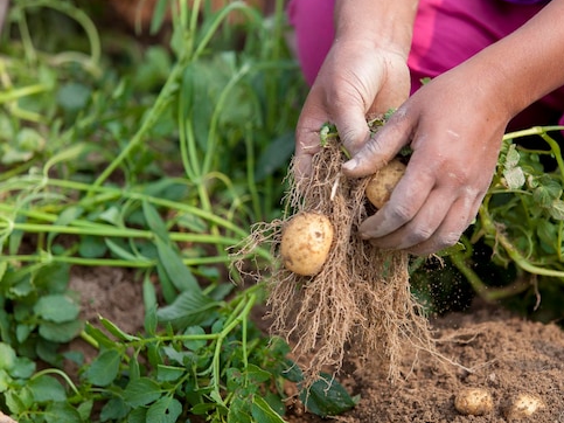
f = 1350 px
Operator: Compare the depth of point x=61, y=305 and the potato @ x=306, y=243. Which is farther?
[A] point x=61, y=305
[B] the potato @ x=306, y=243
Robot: A
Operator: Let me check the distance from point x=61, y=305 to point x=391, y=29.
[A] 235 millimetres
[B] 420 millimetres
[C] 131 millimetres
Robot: B
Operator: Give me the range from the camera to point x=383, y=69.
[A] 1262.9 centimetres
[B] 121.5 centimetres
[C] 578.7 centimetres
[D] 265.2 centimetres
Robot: B
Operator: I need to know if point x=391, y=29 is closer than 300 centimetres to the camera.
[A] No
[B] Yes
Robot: B
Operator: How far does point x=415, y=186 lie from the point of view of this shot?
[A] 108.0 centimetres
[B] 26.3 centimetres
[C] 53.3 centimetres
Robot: A
